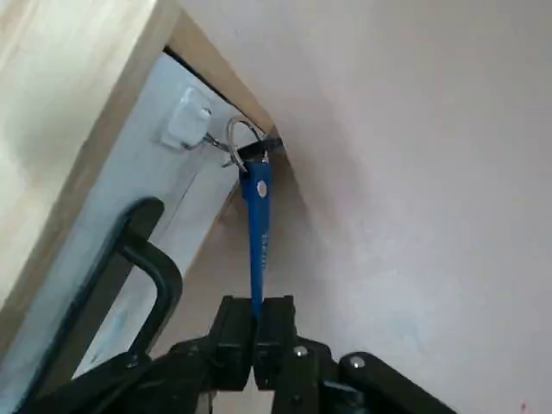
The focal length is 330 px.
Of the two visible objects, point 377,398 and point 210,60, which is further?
point 210,60

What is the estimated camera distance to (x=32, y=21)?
0.091 m

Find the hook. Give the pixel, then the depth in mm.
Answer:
(216, 143), 172 mm

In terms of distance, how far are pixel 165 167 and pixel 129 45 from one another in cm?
6.1

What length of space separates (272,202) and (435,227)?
0.141 metres

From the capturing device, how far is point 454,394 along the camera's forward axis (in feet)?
0.950

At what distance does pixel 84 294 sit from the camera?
139mm

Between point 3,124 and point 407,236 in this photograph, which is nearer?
point 3,124

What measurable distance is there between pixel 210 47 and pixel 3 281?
0.335 ft

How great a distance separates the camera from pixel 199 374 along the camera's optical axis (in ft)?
0.297

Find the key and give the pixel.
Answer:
[257, 228]

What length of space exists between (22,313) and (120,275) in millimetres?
45

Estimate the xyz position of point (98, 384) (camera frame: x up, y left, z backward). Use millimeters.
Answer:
(-45, 47, -86)

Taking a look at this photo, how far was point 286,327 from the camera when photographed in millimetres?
119

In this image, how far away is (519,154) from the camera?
26.8 centimetres

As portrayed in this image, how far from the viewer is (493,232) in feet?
0.904

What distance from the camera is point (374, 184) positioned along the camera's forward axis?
0.286 metres

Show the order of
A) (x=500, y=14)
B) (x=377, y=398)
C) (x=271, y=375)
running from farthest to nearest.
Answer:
1. (x=500, y=14)
2. (x=271, y=375)
3. (x=377, y=398)

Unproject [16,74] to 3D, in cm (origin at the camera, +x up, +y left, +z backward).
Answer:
(3.8, 7.4, -9.3)
